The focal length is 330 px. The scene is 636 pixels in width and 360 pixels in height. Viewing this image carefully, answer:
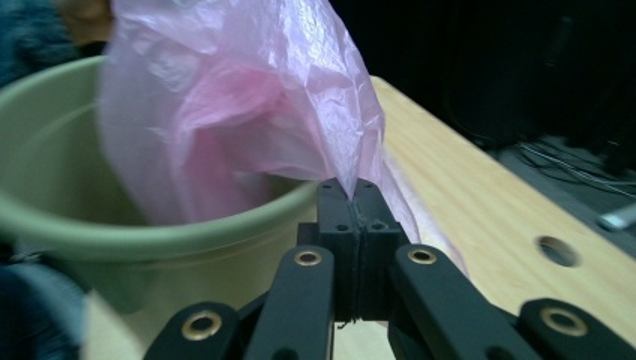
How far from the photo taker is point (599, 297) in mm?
364

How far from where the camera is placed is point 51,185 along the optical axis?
21.5cm

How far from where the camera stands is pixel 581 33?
1416mm

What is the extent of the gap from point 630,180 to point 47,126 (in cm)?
236.6

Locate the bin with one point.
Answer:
[149, 231]

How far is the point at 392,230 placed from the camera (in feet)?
0.262

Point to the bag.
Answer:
(248, 105)

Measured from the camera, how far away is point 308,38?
0.501 feet

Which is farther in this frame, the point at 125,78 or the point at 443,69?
the point at 443,69

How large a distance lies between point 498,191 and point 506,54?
125.5 centimetres

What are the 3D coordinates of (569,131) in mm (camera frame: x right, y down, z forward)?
(1538, -296, 1975)

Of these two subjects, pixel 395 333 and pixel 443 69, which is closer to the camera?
pixel 395 333

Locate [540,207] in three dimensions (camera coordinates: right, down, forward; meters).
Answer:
(0.329, 0.041, 0.477)

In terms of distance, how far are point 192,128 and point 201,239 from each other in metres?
0.072

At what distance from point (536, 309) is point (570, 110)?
7.727 feet

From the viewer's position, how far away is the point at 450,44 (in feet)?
5.028

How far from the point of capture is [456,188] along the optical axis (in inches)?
19.33

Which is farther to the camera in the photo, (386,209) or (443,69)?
(443,69)

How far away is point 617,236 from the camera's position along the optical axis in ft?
4.629
